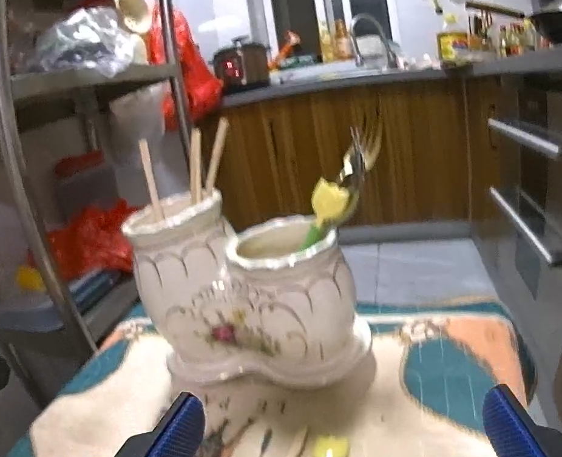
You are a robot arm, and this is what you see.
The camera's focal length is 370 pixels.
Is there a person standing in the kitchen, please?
No, there is no person visible in the kitchen.
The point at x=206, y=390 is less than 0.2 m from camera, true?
No.
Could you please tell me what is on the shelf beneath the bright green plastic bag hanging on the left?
The plastic bag hanging on the left is actually red, not green.
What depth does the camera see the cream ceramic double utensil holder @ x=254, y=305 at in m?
0.247 m.
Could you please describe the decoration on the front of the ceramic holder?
It has a painted floral design with a pink flower, along with curved scalloped lines.
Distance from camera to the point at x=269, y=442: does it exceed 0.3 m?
No.
